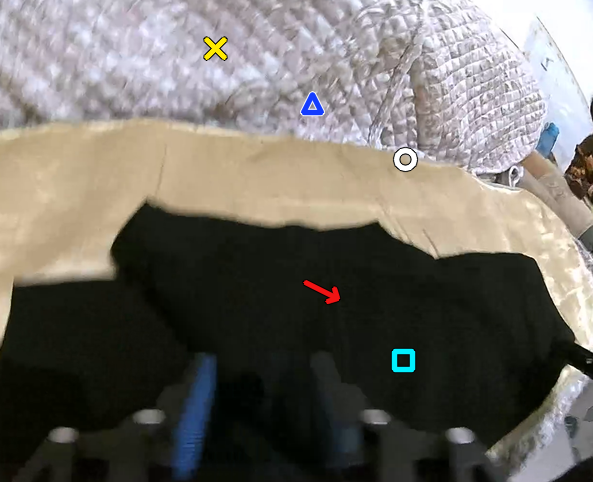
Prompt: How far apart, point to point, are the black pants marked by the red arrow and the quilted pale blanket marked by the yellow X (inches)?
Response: 15.7

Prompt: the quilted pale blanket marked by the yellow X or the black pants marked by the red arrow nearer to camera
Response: black pants

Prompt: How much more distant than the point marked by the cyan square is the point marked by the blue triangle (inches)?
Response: 11.3

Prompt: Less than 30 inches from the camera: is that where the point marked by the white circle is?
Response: Yes

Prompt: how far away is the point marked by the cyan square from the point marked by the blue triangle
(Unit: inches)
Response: 17.3

